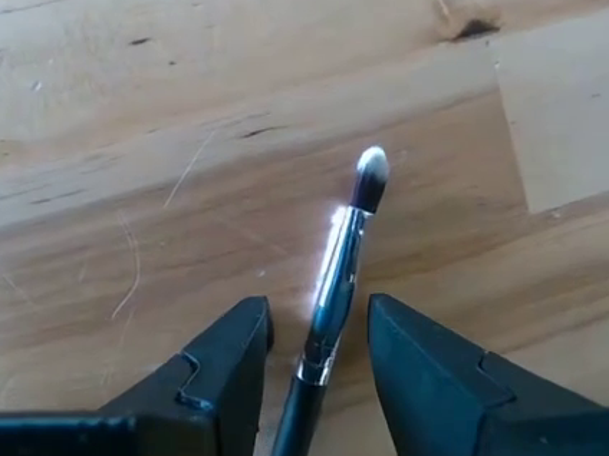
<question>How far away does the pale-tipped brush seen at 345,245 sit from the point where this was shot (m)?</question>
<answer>0.101 metres</answer>
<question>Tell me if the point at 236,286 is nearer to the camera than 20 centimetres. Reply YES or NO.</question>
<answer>YES</answer>
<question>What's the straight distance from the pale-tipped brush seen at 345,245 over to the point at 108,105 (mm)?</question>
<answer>58 millimetres</answer>
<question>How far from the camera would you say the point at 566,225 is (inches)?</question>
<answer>4.4 inches</answer>
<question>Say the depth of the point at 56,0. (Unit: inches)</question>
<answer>3.6 inches</answer>
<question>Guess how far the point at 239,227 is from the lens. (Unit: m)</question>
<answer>0.099 metres</answer>
